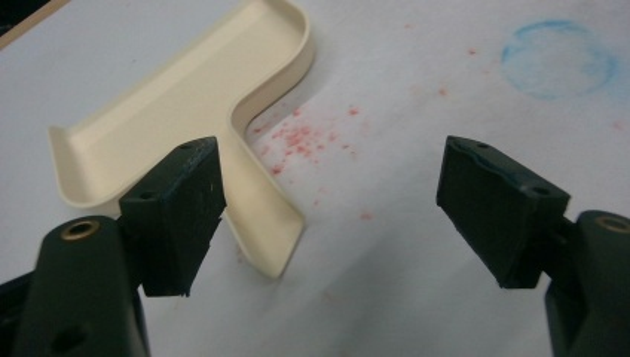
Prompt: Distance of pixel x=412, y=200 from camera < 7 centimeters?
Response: no

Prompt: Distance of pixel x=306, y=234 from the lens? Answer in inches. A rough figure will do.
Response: 6 inches

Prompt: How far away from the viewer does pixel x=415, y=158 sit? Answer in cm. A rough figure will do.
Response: 15 centimeters

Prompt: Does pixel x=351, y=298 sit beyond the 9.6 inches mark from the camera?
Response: no

